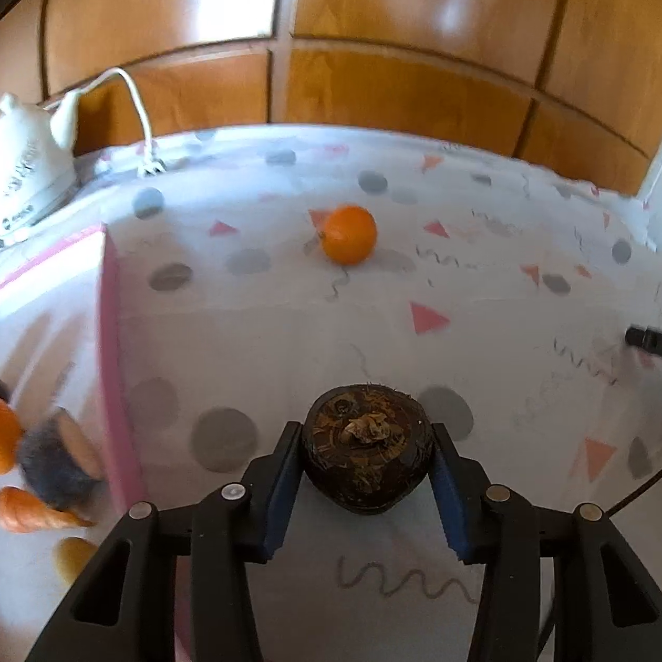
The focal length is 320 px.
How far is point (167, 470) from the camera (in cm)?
10.9
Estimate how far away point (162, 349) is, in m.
0.146
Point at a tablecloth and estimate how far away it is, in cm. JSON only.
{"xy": [282, 347], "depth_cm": 16.2}
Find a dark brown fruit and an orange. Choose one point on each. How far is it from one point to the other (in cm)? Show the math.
Dark brown fruit: pixel (366, 446), depth ≈ 9.7 cm
Orange: pixel (348, 235), depth ≈ 19.5 cm
Gap across the image ≈ 10.1 cm
Depth gap = 19.5 − 9.7 = 9.8 cm
Straight-line distance = √(gap across the image² + depth gap²) = √(10.1² + 9.8²) = 14.1 cm
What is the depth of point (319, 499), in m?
0.115
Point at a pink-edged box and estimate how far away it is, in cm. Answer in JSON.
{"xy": [112, 315], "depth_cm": 14.2}
